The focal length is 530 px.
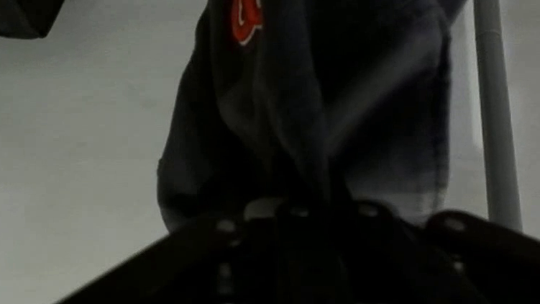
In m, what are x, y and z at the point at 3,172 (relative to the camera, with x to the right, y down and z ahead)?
(-0.422, 0.033, 0.799)

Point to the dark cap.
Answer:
(280, 91)

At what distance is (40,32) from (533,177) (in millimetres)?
722

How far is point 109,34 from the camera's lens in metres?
0.92

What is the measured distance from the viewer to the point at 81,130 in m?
0.83

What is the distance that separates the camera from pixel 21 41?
3.052ft

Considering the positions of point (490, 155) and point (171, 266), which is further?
point (490, 155)

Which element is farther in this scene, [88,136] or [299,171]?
[88,136]

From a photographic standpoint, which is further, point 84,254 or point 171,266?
point 84,254

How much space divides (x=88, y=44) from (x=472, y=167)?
0.65m

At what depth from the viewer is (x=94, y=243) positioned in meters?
0.73

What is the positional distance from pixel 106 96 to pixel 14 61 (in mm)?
209

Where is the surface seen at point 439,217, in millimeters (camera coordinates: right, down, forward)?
(39, 15, 130)

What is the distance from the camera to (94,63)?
0.89 metres

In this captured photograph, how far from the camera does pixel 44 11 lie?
779mm

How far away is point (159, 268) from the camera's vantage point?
0.10m

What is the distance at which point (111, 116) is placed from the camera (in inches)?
32.82

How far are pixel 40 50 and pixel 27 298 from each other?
450 millimetres
